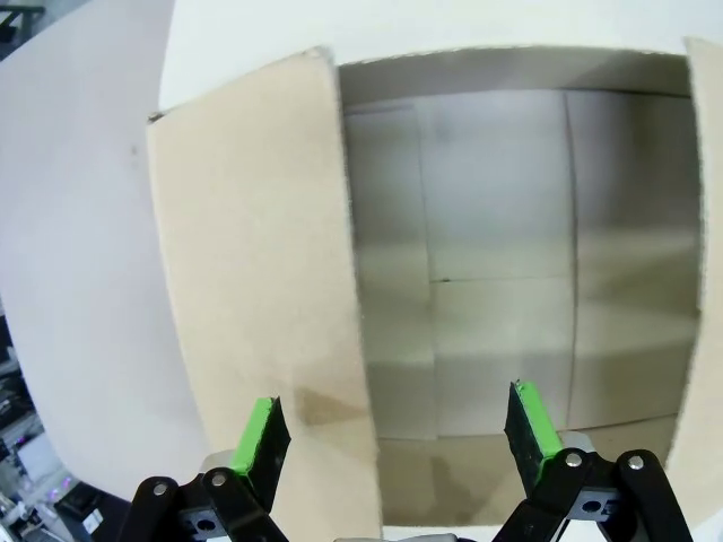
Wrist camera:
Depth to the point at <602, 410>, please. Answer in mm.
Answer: 266 mm
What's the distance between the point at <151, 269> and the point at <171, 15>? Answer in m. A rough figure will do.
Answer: 0.22 m
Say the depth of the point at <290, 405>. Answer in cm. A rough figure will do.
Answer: 16 cm
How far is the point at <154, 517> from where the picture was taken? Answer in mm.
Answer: 78 mm
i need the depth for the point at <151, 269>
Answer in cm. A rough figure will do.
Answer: 32 cm
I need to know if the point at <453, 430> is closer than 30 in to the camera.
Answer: yes
